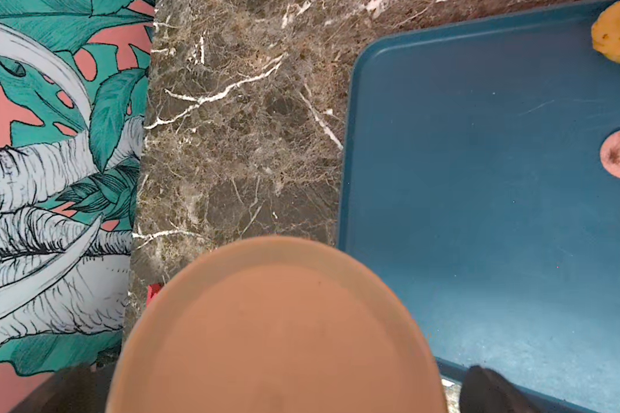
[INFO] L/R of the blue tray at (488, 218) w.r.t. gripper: right
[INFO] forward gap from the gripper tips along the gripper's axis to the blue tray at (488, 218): 7.6 inches
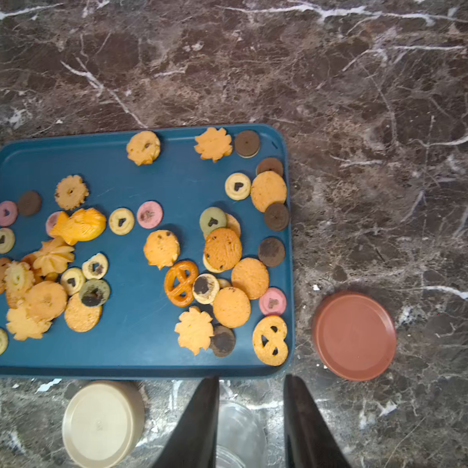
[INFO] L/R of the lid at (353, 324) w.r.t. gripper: right
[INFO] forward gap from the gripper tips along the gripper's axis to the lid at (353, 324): 5.6 inches
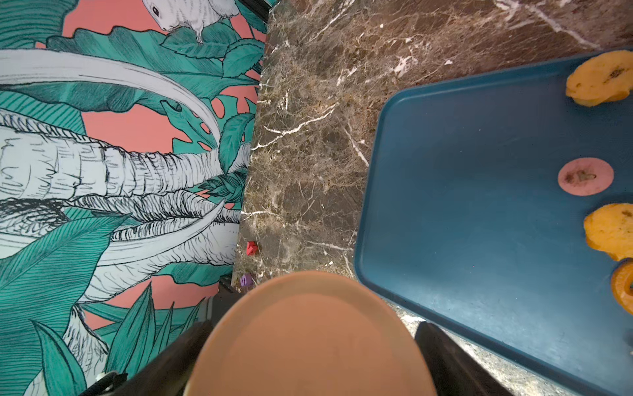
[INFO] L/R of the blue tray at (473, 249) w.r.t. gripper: right
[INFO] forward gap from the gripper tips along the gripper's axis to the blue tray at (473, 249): 5.4 inches
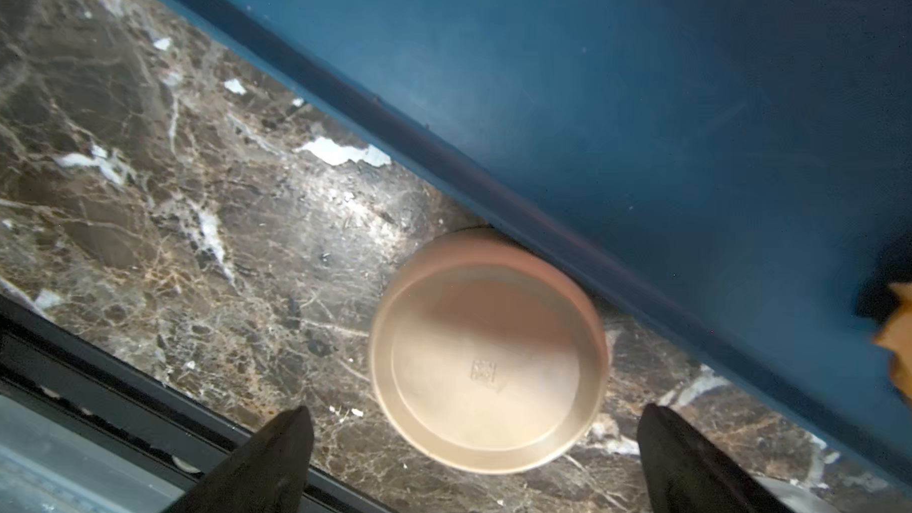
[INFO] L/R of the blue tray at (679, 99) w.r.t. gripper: right
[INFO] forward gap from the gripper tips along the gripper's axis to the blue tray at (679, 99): 1.6 inches
